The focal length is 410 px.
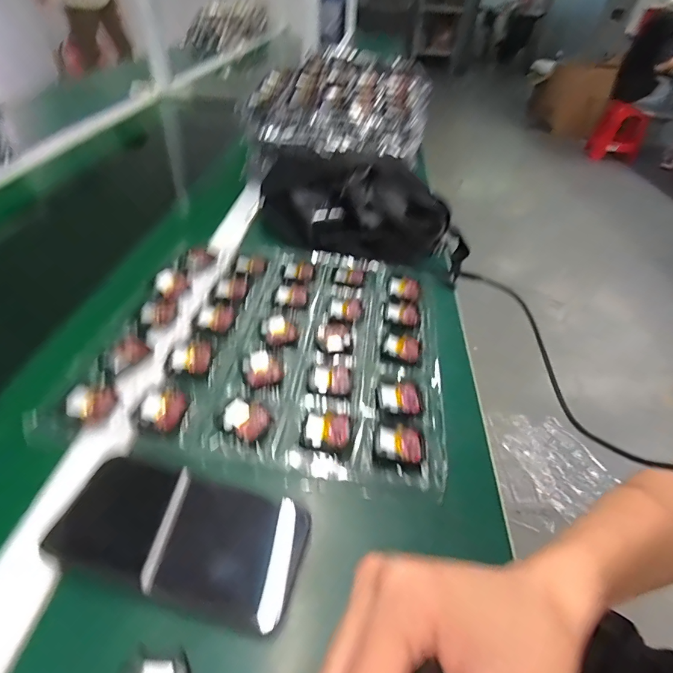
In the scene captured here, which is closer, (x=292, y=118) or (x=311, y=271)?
(x=311, y=271)

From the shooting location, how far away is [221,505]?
28.3cm

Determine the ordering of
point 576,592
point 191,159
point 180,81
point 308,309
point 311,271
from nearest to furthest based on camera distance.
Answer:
1. point 576,592
2. point 308,309
3. point 311,271
4. point 180,81
5. point 191,159

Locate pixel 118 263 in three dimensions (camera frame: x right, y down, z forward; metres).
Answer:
(-0.780, -0.261, 1.460)

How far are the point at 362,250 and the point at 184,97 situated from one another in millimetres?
1020

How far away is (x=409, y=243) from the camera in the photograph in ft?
1.823

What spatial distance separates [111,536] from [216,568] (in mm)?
73

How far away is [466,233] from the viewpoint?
2.696 m

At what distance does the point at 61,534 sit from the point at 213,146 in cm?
131.8

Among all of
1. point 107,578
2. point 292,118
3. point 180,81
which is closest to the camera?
point 107,578

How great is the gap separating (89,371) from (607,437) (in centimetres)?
164.8

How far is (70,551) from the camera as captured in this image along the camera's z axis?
0.836 ft

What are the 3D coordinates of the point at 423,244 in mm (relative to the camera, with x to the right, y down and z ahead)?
(120, -128, 566)

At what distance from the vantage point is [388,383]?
0.394m

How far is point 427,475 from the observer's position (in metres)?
0.320

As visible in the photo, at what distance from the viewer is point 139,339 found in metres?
0.405

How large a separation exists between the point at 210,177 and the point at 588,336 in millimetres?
1493

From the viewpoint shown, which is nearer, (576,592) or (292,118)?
(576,592)

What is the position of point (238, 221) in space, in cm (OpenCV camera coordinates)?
(-16.1, -18.7, 66.7)

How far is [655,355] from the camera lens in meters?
1.489

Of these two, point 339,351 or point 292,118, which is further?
point 292,118

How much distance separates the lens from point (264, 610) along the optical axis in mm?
256

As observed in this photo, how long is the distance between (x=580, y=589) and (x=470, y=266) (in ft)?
8.784
